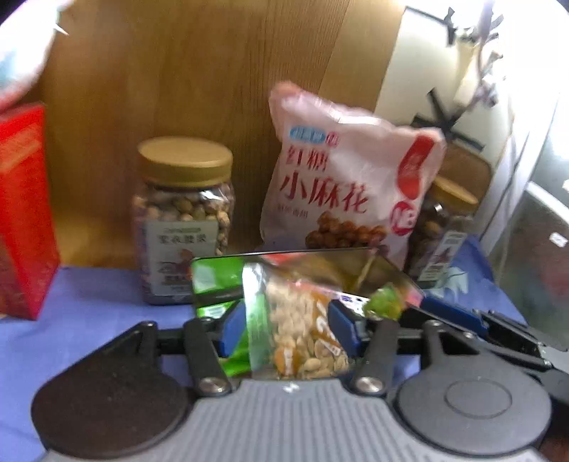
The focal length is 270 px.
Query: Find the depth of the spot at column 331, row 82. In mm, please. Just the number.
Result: 271
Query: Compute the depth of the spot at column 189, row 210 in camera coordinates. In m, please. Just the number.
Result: 0.21
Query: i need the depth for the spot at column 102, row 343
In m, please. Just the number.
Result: 0.19
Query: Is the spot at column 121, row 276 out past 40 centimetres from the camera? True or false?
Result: false
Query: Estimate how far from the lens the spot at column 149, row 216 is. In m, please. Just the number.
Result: 0.20
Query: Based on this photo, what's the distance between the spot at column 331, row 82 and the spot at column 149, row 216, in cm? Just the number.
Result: 25
